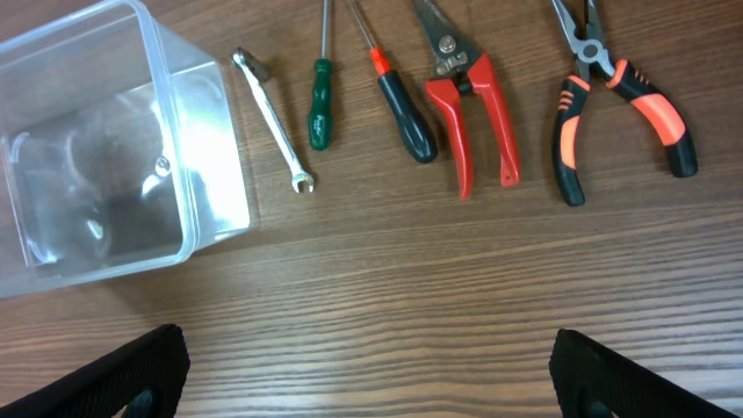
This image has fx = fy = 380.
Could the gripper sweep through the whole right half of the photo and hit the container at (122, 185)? No.
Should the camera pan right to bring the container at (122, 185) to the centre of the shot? No.
